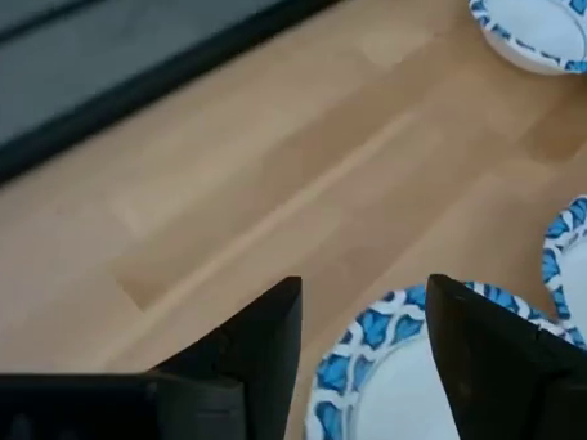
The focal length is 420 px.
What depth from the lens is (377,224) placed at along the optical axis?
0.328 meters

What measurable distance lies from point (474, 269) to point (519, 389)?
0.908ft

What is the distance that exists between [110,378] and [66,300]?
28.6 cm

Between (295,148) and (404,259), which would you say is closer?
(404,259)

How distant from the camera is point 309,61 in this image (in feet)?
1.312

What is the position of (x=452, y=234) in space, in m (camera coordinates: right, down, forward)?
(0.129, 0.012, 0.329)

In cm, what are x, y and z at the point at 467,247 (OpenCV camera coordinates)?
(14.0, 2.2, 32.4)

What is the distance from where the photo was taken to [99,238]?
0.309 meters

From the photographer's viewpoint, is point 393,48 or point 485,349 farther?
point 393,48

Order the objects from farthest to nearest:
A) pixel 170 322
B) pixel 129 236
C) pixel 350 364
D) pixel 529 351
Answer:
pixel 129 236 → pixel 170 322 → pixel 350 364 → pixel 529 351

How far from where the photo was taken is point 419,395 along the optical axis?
25.8cm

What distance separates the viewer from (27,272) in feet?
0.970

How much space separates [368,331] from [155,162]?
213 millimetres

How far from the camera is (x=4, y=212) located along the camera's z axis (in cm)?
31.3

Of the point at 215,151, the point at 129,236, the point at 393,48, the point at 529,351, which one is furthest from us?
the point at 393,48

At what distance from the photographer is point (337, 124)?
36.9 centimetres

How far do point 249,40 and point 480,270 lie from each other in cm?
29.1

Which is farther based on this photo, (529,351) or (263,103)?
(263,103)

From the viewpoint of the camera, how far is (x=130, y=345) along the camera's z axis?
27.9cm

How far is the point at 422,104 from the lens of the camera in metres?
0.387

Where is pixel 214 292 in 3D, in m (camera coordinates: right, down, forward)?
(-0.055, 0.051, 0.297)

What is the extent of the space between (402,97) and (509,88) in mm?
117

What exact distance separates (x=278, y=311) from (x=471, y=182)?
1.037 feet
